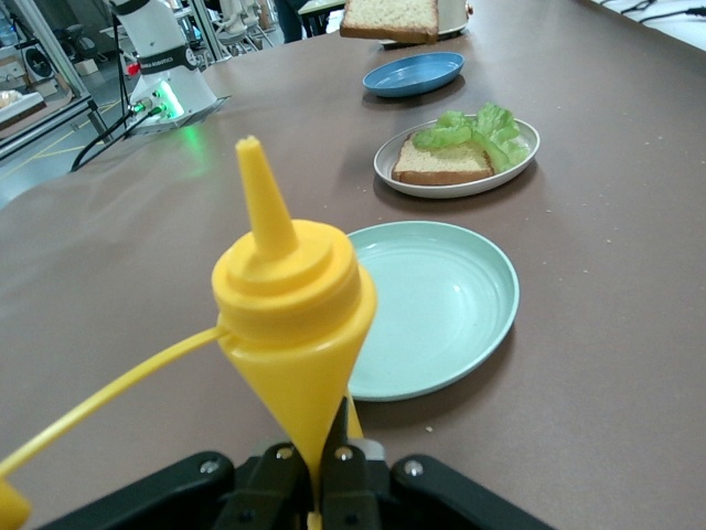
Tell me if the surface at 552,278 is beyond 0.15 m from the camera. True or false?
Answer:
True.
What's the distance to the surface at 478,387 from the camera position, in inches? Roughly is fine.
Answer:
Around 11 in.
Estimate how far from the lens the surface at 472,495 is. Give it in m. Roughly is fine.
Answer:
Roughly 0.10 m from the viewpoint.
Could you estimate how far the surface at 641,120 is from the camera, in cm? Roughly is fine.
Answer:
53 cm or so.
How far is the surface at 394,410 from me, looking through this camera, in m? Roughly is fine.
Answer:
0.29 m, roughly.
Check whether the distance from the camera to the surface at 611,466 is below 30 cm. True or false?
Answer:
True.
